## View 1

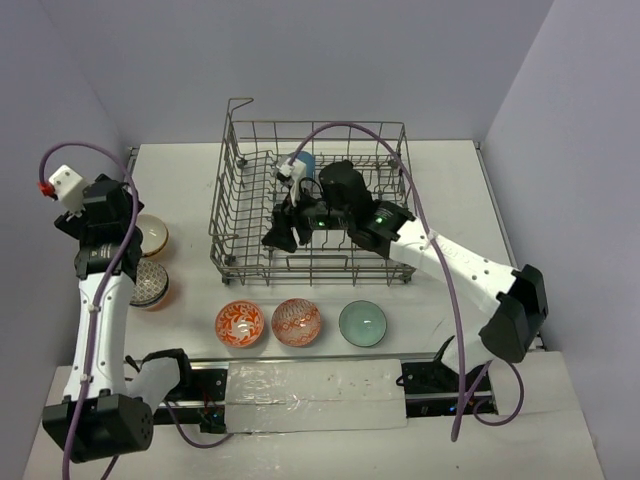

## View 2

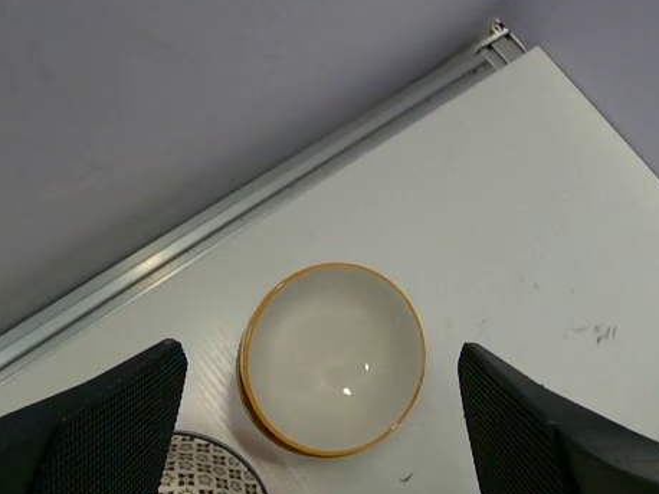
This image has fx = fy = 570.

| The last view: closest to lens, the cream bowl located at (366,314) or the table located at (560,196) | The cream bowl |
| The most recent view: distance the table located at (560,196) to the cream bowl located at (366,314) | 261 millimetres |
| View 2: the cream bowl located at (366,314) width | 114 millimetres |
